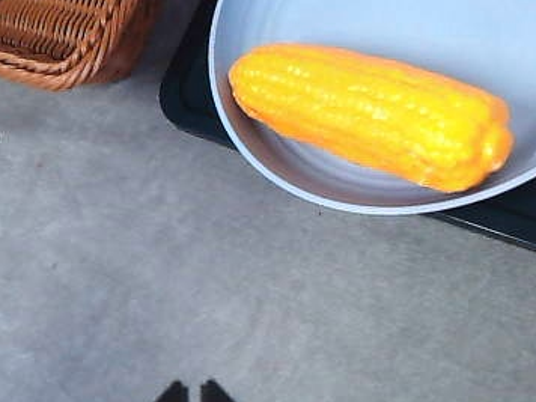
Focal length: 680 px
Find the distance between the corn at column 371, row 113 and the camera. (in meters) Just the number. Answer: 0.280
